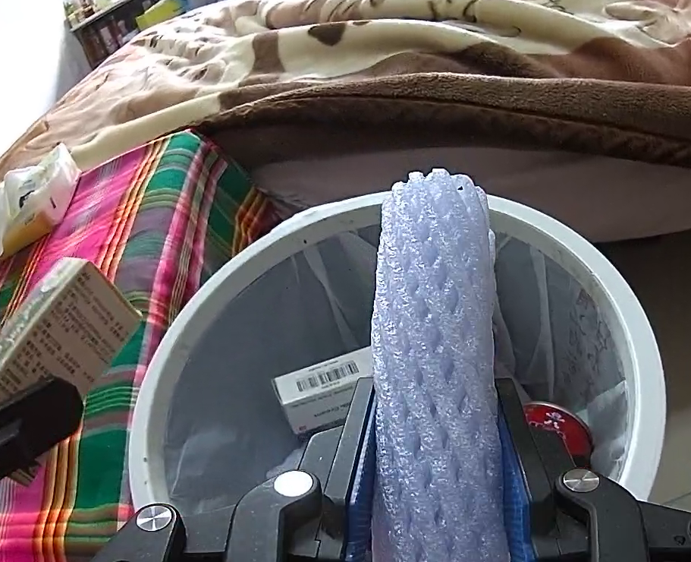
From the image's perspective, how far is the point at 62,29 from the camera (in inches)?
72.78

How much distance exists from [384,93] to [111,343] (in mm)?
400

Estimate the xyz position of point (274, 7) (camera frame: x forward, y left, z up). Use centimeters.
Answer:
(90.0, 17.8, 59.2)

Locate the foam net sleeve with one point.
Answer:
[435, 382]

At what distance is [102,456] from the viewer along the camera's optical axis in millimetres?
206

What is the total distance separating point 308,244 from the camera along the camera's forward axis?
0.902ft

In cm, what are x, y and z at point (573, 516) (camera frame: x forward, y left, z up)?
(6.7, -3.8, -4.1)

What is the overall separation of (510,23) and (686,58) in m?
0.246

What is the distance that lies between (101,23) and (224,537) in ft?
8.964

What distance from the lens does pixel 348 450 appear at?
0.089 meters

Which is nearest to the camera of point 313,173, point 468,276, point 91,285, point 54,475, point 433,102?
point 468,276

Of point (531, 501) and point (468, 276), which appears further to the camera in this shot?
point (468, 276)

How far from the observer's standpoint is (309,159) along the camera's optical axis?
0.497 m

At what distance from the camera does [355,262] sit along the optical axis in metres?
0.282

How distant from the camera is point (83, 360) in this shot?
129mm

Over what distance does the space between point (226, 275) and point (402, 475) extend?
195 millimetres

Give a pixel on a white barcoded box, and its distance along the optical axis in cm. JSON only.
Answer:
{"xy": [325, 390], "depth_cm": 25.5}

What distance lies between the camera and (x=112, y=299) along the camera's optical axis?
0.133m

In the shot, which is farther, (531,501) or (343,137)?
(343,137)
